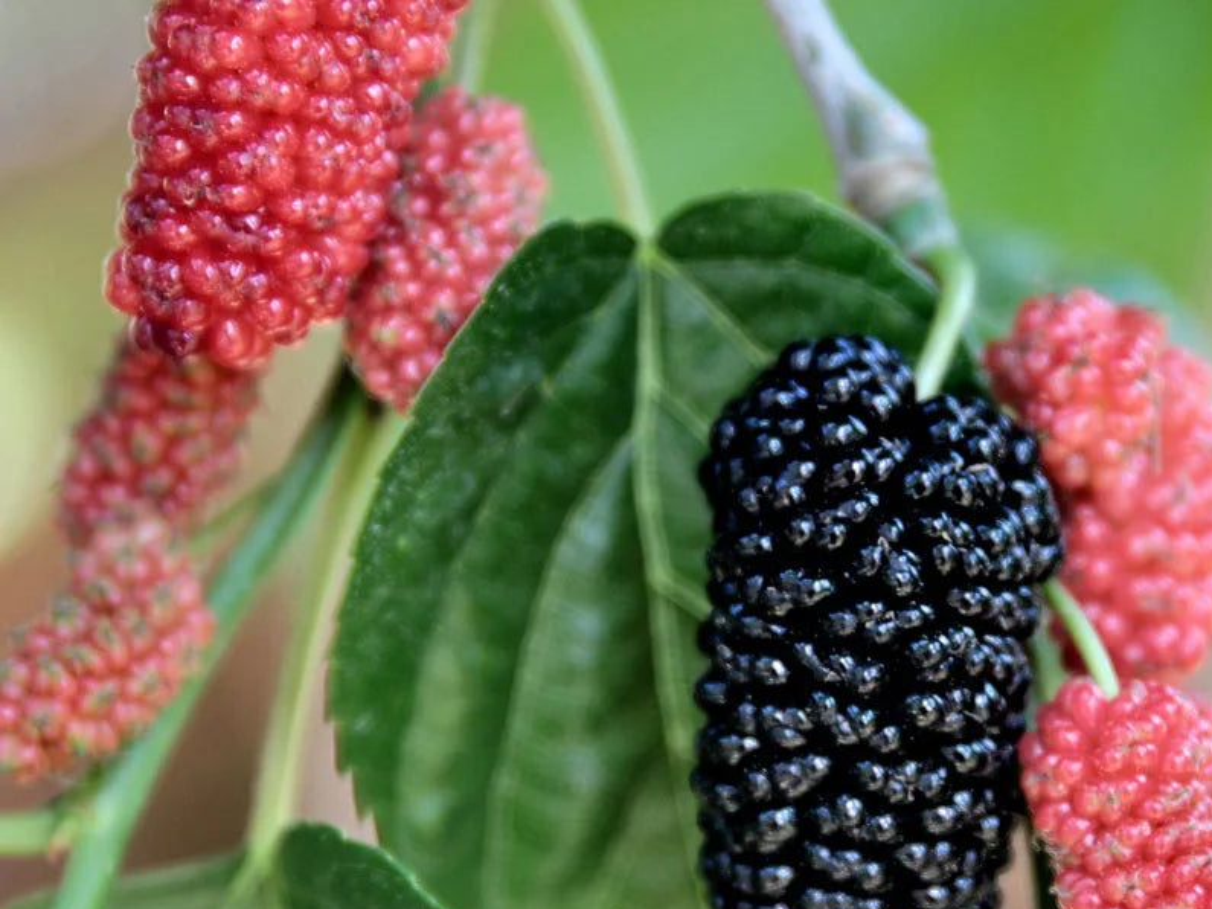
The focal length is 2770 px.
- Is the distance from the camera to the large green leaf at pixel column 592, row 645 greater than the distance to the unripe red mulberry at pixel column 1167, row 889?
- yep
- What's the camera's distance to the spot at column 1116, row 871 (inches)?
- roughly 4 in
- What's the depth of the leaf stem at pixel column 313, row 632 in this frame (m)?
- roughly 0.12 m
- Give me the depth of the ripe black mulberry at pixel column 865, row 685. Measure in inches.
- roughly 4 in
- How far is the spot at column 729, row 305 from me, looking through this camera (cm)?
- roughly 12 cm
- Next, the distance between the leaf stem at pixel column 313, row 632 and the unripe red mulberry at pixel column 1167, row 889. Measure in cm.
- roughly 4 cm
